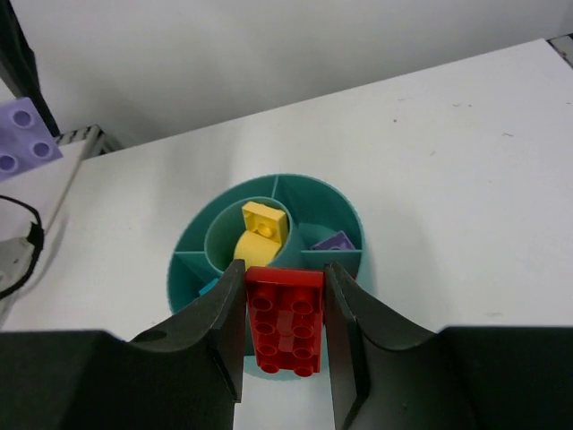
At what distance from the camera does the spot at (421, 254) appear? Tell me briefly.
Close to 12.5 in.
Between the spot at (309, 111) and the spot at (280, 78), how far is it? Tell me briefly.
Estimated: 4.8 in.
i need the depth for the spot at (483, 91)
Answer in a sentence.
I'd say 16.3 in.
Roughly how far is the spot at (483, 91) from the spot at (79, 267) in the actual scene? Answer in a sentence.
The distance is about 21.0 in.
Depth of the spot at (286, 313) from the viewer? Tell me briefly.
Estimated at 5.6 in.
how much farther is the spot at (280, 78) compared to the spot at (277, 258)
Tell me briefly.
Around 13.8 in deeper.
